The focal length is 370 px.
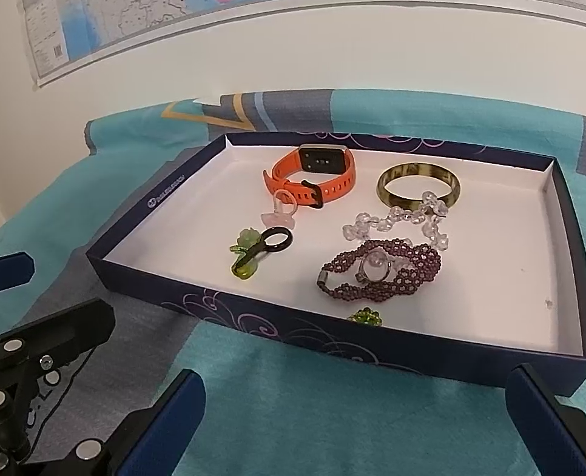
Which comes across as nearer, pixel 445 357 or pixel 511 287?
pixel 445 357

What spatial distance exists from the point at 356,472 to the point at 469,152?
238 millimetres

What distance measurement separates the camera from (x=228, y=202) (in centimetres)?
30.1

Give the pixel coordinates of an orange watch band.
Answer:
[318, 177]

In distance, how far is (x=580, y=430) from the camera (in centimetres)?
5.7

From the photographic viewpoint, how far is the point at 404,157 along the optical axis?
0.29 meters

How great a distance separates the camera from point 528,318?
16.1cm

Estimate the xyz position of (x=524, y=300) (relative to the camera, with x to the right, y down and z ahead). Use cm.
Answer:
(12.4, 3.2, 17.0)

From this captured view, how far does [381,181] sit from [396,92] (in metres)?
0.13

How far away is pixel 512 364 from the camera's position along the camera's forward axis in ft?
0.40

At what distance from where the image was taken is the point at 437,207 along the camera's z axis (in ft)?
0.71

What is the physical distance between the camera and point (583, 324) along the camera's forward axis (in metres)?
0.13

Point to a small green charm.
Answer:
[365, 316]

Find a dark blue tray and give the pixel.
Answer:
[291,328]

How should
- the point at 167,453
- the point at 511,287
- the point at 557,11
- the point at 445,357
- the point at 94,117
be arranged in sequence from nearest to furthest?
the point at 167,453 < the point at 445,357 < the point at 511,287 < the point at 557,11 < the point at 94,117

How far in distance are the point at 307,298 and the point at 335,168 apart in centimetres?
13.6

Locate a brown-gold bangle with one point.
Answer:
(417,189)

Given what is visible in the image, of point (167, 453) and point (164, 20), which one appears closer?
point (167, 453)

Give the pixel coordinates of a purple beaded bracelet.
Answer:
(382,274)

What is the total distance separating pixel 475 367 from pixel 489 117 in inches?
10.36

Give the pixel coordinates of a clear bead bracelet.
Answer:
(397, 222)

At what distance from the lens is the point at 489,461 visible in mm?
112

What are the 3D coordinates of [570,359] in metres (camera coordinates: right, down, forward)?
(0.105, 0.046, 0.107)
